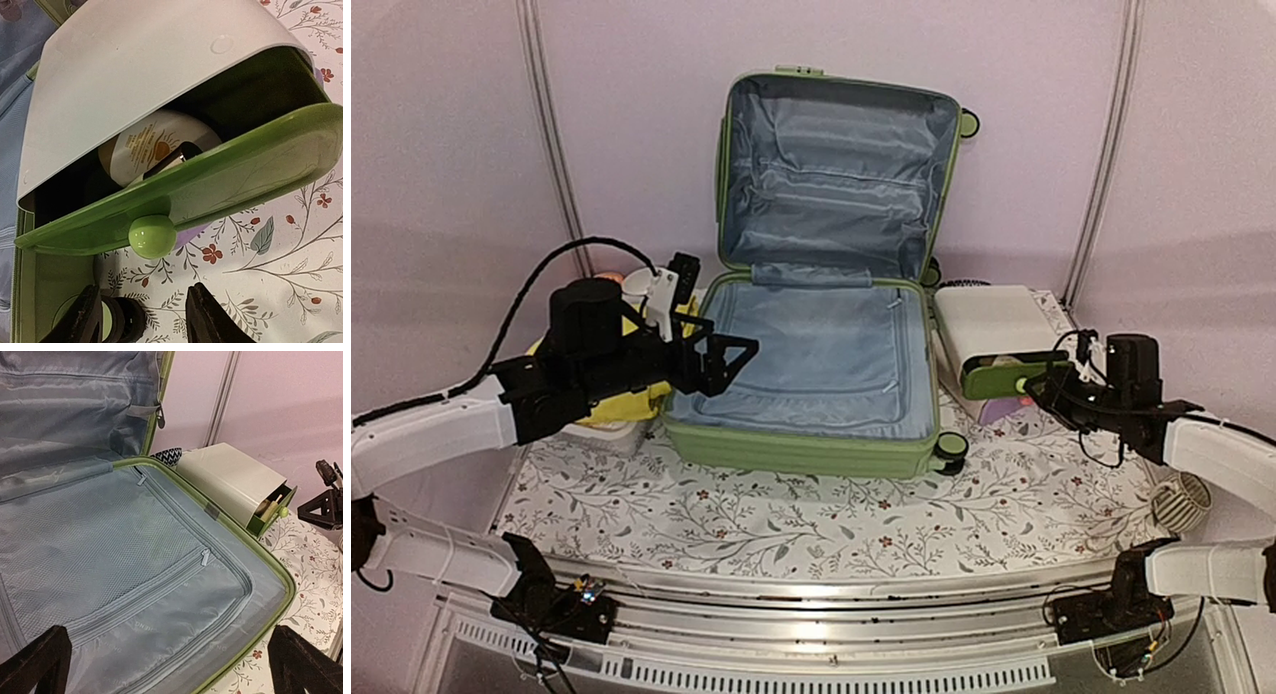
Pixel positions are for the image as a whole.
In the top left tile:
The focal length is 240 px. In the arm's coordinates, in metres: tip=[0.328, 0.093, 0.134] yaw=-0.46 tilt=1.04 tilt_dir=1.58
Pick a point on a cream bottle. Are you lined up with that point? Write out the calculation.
Cream bottle: at (146, 146)
Where the gripper would land if lowered straight down: (234, 278)
Offset right in the image ≈ -0.011 m
Offset up in the image ≈ 0.085 m
Image right, in the arm's axes = (cos(yaw), sin(yaw)) = (cos(-0.46), sin(-0.46)) = (0.896, -0.444)
Image up, in the arm's axes = (-sin(yaw), cos(yaw)) = (0.444, 0.896)
Move = offset right · image right + offset up · image up = -0.011 · (0.896, -0.444) + 0.085 · (0.444, 0.896) = (0.028, 0.081) m
Target = tip + move = (0.328, 0.093) + (0.028, 0.081) = (0.356, 0.174) m
Length of the move = √(0.028² + 0.081²) = 0.086 m
Lined up (within 0.02 m)? 0.086 ≥ 0.02, so no
